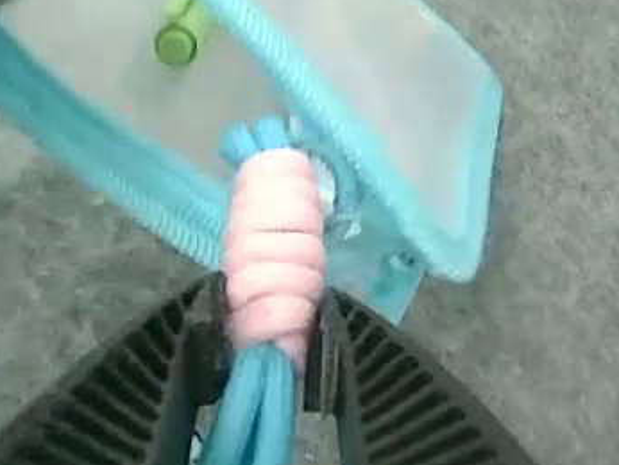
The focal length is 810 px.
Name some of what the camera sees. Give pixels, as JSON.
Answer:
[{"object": "slider", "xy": [331, 211]}]

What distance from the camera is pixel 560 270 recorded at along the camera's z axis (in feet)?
1.043

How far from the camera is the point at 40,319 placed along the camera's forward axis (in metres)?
0.261

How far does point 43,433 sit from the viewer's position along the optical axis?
3.73 inches

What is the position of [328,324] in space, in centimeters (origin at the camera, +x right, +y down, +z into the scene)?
(0.3, 1.4, 12.4)

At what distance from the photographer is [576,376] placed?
30.4 cm

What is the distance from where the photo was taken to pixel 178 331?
123mm

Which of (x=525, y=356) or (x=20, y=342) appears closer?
(x=20, y=342)

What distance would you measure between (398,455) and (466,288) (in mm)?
213

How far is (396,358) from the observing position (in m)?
0.114

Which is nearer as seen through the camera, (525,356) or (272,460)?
(272,460)

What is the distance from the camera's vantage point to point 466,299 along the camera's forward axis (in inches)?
11.94

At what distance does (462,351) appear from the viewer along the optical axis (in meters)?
0.296

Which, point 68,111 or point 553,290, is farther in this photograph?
point 553,290

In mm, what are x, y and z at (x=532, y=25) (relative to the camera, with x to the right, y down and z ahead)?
(98, -91, 355)

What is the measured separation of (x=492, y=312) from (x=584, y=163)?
8.1cm

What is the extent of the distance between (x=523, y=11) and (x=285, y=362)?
0.903 ft

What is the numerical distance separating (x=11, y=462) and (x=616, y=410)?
0.260 meters
